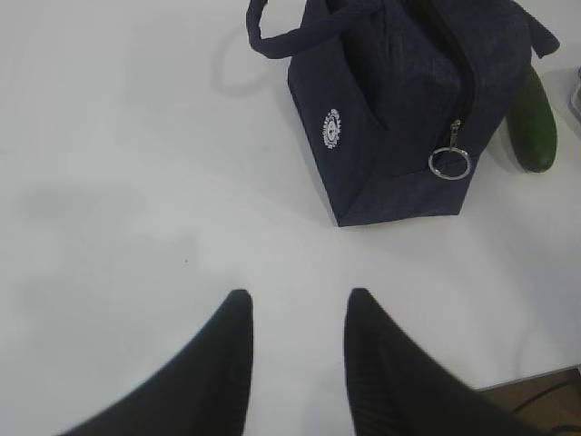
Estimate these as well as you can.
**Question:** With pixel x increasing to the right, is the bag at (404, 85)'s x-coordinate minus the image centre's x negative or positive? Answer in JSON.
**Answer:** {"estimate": "positive"}

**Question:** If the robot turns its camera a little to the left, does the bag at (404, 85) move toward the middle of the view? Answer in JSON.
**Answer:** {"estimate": "no"}

